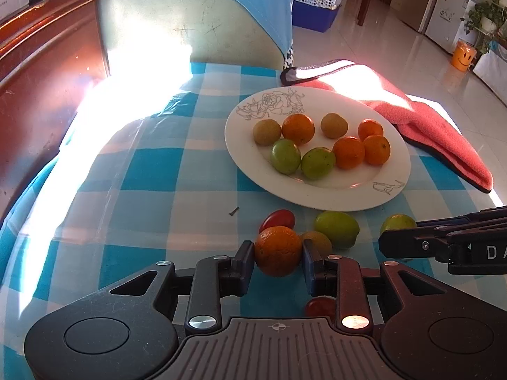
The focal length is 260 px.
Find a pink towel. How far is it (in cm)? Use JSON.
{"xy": [418, 122], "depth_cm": 30.1}
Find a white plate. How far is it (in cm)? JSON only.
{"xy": [363, 187], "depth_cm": 23.8}
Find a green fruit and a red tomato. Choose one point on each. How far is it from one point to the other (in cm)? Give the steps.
Green fruit: pixel (338, 226), depth ≈ 19.5 cm
Red tomato: pixel (282, 217), depth ≈ 20.1 cm
Gap in the image plane ≈ 4.4 cm
Depth gap = 20.1 - 19.5 = 0.6 cm
Total distance = √(gap in the image plane² + depth gap²) = √(4.4² + 0.6²) = 4.4 cm
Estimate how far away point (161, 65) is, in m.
0.376
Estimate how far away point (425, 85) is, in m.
1.344
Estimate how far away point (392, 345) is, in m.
0.049
